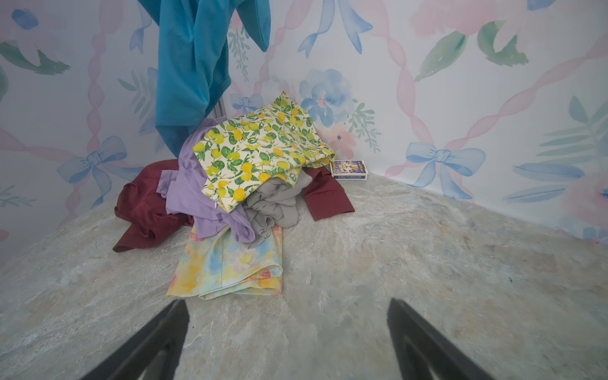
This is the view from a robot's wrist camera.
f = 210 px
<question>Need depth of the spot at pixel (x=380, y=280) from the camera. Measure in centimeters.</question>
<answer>35.0 cm</answer>
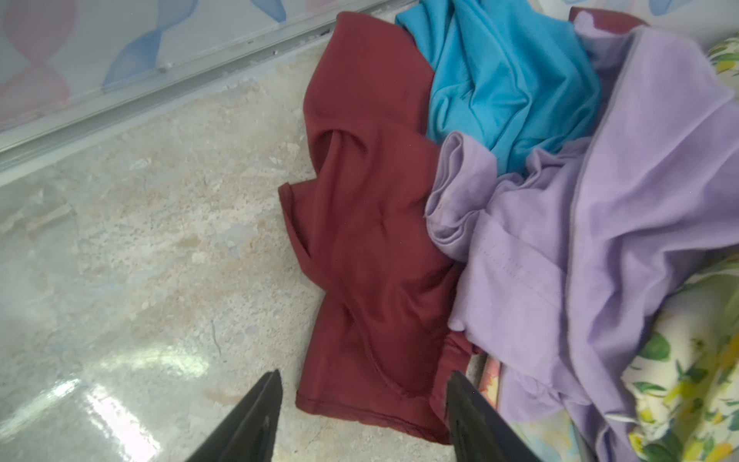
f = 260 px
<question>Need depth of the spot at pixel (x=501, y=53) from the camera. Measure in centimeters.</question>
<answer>18.3 cm</answer>
